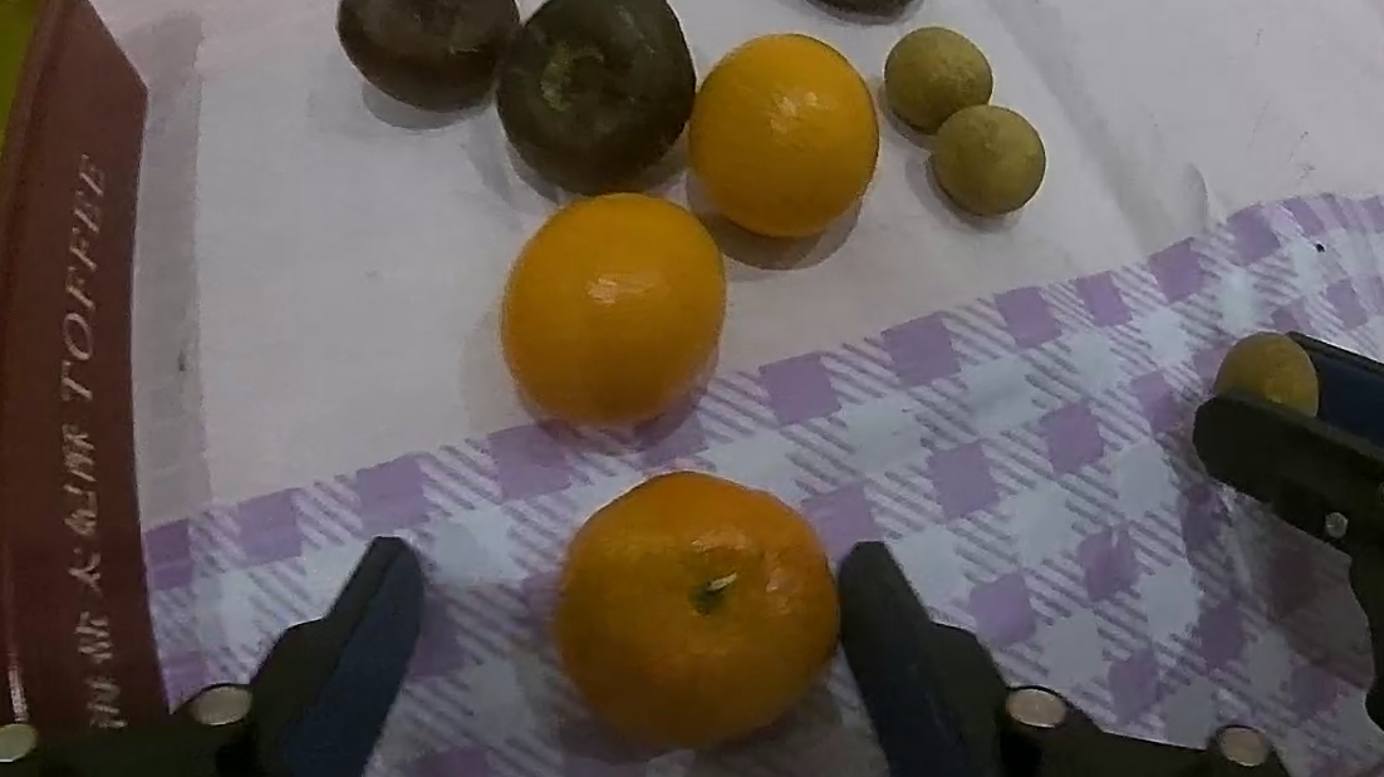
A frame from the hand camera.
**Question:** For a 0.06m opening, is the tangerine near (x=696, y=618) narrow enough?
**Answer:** Yes.

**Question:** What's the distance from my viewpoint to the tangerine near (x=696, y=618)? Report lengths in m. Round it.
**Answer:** 0.09

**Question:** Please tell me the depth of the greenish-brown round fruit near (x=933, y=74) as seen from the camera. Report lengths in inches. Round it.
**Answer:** 6

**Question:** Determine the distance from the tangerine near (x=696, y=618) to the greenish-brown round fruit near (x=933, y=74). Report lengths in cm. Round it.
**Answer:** 12

